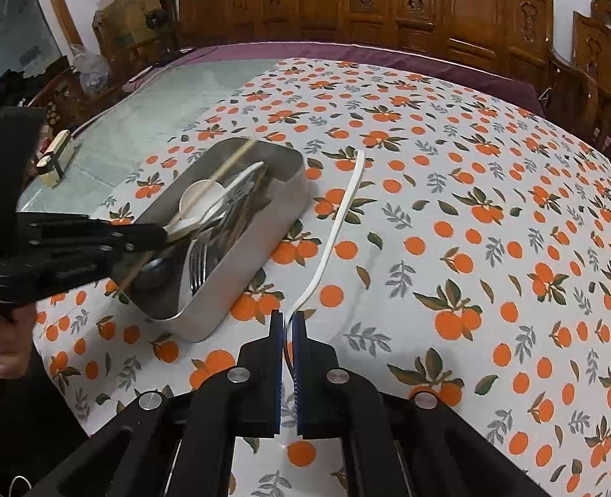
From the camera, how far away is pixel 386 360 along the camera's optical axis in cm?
20.1

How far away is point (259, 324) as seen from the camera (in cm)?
23.0

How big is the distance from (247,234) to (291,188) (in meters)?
0.063

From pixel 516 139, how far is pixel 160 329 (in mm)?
566

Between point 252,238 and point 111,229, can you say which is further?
point 252,238

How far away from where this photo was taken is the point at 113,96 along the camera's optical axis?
1.312 metres

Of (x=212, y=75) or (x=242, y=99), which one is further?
(x=212, y=75)

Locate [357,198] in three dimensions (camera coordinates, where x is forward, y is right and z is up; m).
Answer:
(0.300, 0.057, 0.055)

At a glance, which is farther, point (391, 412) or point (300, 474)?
point (300, 474)

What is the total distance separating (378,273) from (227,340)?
0.144 metres

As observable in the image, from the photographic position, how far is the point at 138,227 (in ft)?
0.617

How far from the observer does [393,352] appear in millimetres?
204

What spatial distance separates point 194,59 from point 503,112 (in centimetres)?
147.5

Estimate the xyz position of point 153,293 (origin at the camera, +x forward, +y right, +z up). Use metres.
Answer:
(0.255, -0.154, -0.046)

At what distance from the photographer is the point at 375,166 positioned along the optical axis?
326 millimetres

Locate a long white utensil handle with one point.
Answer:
[334,226]

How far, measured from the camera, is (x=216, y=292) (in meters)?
0.212

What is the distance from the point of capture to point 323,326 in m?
0.224
